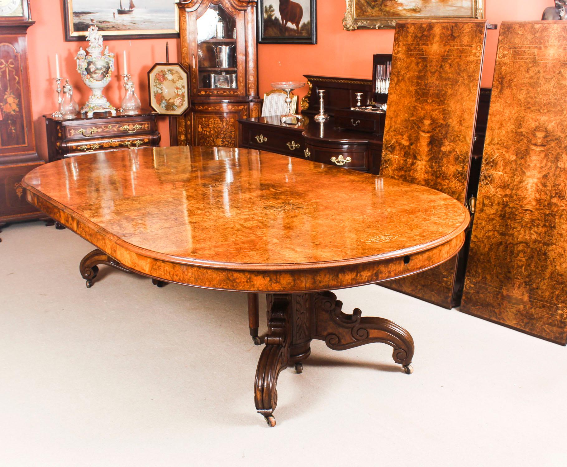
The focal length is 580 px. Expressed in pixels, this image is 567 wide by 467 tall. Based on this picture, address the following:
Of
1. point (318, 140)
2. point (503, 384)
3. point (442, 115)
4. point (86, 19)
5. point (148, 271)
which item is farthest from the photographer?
point (86, 19)

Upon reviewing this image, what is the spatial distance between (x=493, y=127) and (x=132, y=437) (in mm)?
2494

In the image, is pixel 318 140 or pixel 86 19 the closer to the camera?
pixel 318 140

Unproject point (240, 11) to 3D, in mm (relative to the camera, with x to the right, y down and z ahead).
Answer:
(-445, -2279, 5914)

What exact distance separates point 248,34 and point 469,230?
136 inches

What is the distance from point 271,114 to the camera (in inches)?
225

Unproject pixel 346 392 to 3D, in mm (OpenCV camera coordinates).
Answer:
(299, 750, 2725)

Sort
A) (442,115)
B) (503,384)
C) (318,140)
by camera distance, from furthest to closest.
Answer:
(318,140) → (442,115) → (503,384)

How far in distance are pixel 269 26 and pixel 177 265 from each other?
4.59 meters

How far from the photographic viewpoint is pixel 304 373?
2889 mm

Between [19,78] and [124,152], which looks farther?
[19,78]

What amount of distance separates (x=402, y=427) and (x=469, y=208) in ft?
5.16

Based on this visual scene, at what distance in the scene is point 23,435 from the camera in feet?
7.93

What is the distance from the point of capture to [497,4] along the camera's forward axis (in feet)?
13.1

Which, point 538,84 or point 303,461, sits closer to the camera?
point 303,461

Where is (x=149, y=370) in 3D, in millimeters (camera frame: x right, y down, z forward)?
(-680, 694, 2928)

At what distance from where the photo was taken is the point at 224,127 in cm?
611

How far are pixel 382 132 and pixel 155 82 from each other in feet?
8.83

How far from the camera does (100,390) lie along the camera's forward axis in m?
2.75

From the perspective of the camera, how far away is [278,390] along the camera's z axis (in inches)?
108

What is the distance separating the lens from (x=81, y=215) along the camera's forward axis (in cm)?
247

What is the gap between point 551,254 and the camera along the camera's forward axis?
10.3 ft

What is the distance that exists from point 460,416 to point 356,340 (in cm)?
59
